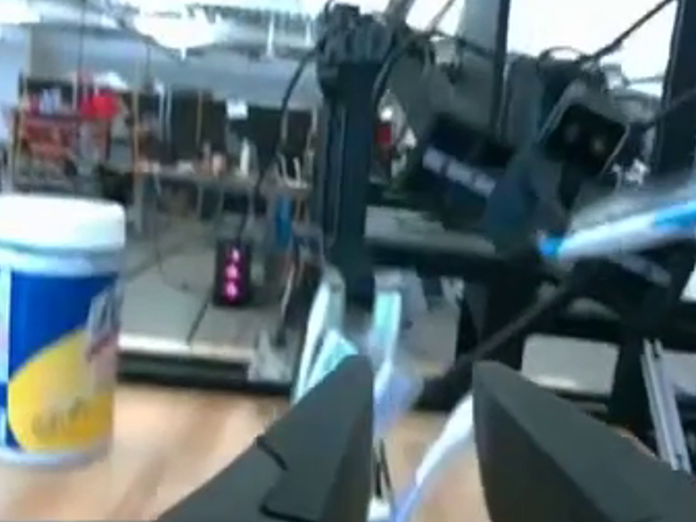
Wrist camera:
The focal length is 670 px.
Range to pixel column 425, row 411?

Around 33in.

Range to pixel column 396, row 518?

Around 13in.

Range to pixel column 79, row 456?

Around 24in.

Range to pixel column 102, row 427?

Around 24in.

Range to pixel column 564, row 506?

Around 3in.

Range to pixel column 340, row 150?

Around 28in.

